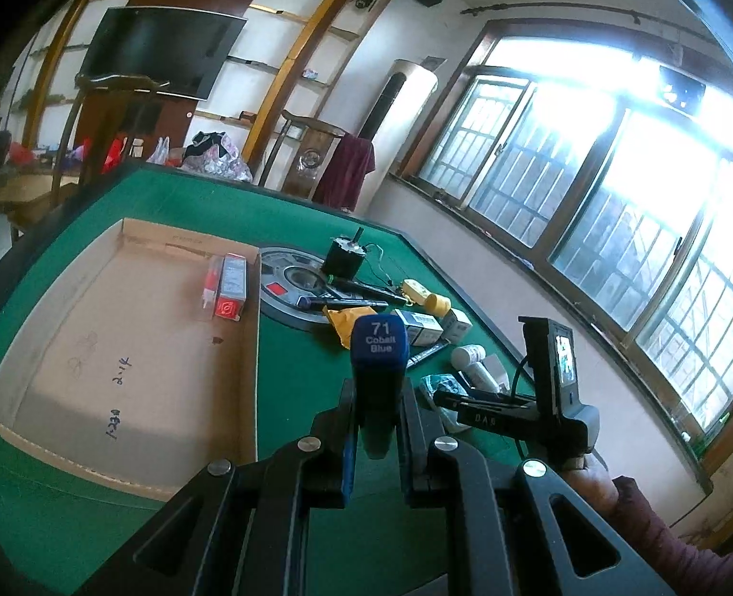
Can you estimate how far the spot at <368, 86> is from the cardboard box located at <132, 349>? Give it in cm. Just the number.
228.4
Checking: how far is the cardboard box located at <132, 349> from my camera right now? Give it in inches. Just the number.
7.1
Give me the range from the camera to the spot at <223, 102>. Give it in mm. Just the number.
1547
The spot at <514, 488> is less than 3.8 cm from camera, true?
No.
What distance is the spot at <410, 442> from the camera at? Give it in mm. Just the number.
75
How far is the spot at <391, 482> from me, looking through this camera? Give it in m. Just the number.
0.202
